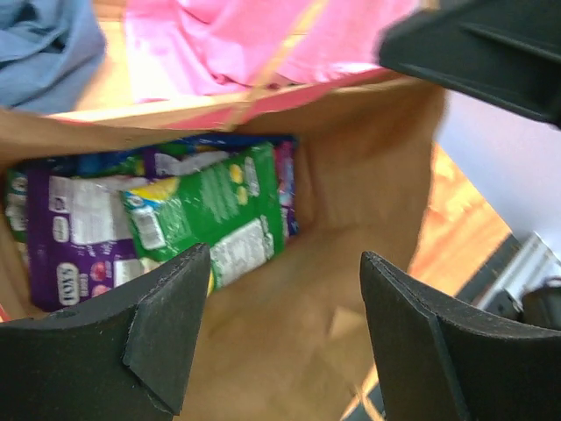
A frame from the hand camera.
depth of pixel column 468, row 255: 58.9 cm
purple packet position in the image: column 67, row 237
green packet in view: YES
